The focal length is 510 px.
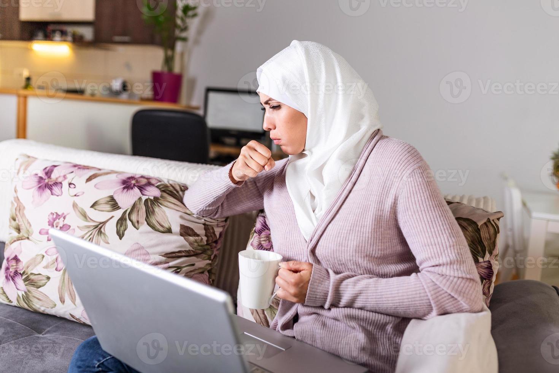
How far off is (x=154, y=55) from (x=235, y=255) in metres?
3.77

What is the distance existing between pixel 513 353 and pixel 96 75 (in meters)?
4.77

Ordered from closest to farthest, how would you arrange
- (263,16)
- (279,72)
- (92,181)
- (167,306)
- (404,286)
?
(167,306)
(404,286)
(279,72)
(92,181)
(263,16)

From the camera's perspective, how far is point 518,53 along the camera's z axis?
3229mm

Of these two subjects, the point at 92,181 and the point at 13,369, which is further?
the point at 92,181

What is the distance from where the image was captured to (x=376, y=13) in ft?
11.9

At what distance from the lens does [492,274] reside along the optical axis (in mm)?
1203

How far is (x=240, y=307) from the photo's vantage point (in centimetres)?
135

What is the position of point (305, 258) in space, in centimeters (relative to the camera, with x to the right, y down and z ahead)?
(6, 17, 117)

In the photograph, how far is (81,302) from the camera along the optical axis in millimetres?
975

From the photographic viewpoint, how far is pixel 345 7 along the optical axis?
12.4 feet

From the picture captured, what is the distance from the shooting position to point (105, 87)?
4.59 metres

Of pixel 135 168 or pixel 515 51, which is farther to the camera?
pixel 515 51

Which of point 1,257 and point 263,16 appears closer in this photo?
point 1,257

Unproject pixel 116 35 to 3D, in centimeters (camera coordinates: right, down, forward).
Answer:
(-146, -135, 460)

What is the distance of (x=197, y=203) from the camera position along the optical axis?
4.55 feet

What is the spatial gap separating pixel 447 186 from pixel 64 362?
2891 millimetres

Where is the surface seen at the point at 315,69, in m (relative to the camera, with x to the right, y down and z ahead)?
(0.08, -0.27, 1.19)

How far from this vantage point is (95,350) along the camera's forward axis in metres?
1.05

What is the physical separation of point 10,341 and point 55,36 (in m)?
4.20

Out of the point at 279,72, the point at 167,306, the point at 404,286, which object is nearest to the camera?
the point at 167,306

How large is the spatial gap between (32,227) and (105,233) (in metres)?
0.24

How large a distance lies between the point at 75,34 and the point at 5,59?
0.66 metres
